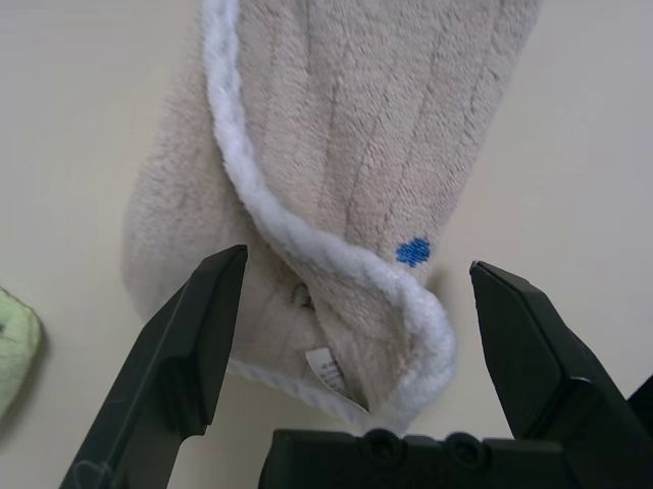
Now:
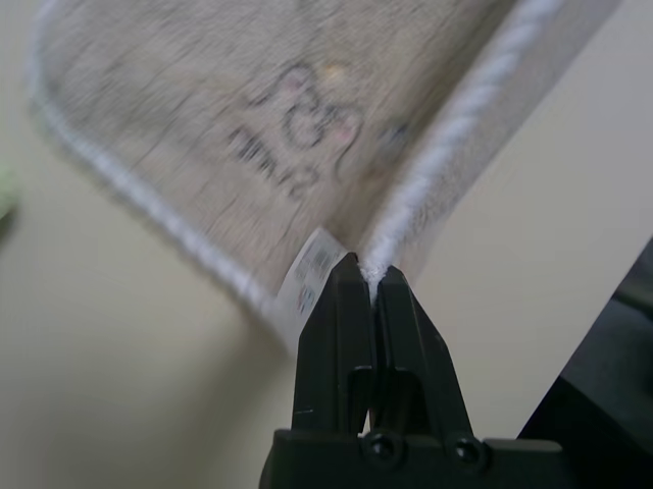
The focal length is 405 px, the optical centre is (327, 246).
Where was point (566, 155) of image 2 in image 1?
[544, 246]
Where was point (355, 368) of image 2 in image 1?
on the gripper
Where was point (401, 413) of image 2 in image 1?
on the gripper
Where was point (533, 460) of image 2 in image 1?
on the gripper
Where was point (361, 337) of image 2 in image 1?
on the gripper
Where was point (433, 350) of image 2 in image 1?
on the gripper
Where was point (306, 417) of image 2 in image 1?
on the gripper
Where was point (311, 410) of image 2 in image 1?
on the gripper
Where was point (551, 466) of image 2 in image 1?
on the gripper
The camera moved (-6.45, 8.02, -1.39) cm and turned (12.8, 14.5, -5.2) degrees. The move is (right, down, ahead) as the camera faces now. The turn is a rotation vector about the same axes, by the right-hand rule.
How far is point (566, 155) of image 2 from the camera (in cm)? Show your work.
In image 1: (544, 246)
Lens distortion: small
With the camera's turn undone = (544, 246) rotated by (-12.8, -14.5, 5.2) degrees = (425, 348)
Disparity in y = 348 - 155 = 193 px
Pixels from centre = 348 - 246 = 102 px
Depth = (focal length * move down - pixels from centre * move ahead) / disparity = (405 * 8.02 - 102 * (-1.39)) / 193 = (3248.1 - (-141.78)) / 193 = 3389.88 / 193 = 17.6 cm
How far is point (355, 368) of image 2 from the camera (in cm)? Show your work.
In image 1: it moves with the camera, so can't triangulate
Depth by eye ~ 8.1 cm
